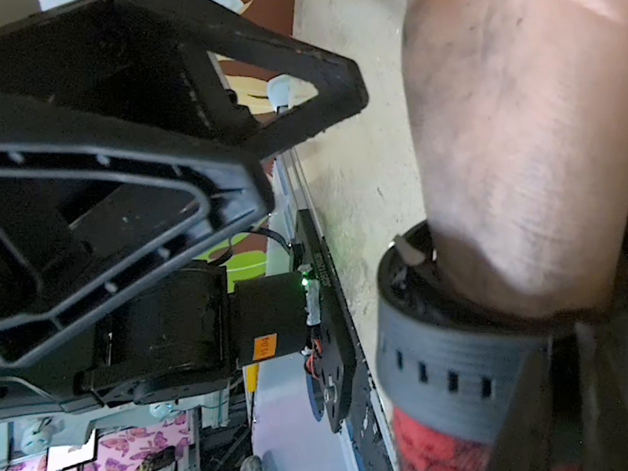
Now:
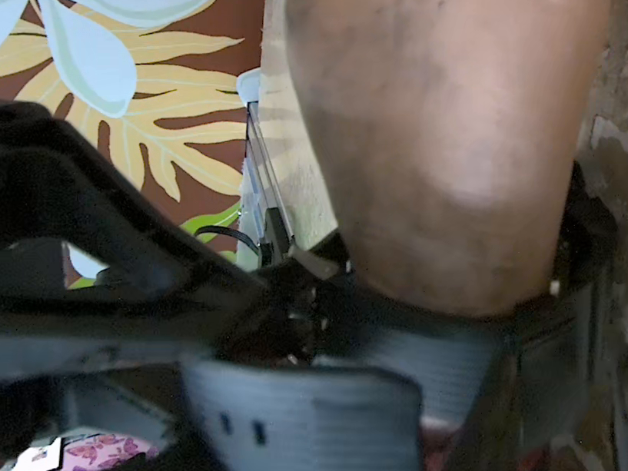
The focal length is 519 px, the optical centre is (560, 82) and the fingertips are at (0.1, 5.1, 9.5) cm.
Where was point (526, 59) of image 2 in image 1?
[583, 72]
